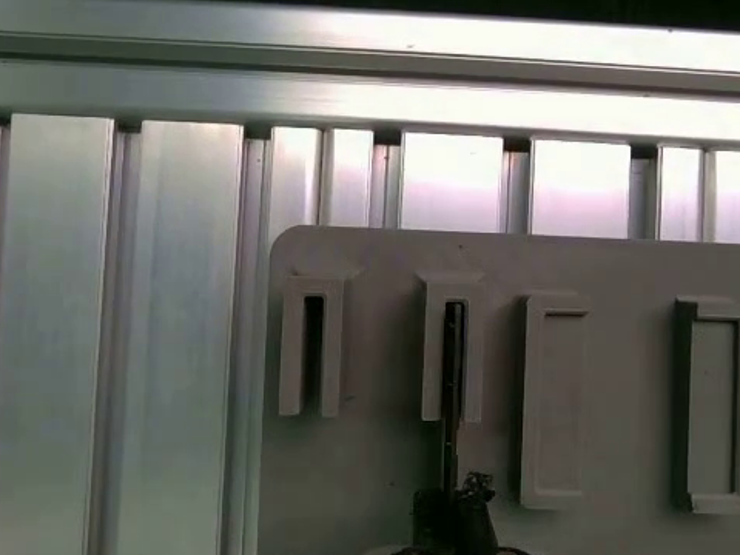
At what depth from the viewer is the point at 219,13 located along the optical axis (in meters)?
0.185

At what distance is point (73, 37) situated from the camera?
185 mm

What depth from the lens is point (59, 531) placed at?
0.619 ft

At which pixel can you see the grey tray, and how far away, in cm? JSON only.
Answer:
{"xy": [347, 491], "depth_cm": 18.0}

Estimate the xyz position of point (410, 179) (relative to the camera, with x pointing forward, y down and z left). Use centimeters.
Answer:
(18.4, -3.0, -1.2)

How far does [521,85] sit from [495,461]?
113 mm

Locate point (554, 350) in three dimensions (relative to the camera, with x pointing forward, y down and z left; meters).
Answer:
(0.168, 0.020, -0.051)

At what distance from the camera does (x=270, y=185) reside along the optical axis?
0.186 m

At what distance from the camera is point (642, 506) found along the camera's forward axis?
0.176 metres

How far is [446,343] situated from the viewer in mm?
160

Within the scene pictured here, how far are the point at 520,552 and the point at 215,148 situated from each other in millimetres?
137

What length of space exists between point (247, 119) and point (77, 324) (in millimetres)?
80

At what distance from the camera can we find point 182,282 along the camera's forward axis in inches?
7.35

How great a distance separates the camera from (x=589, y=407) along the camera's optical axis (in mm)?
176

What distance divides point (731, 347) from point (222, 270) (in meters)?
0.148
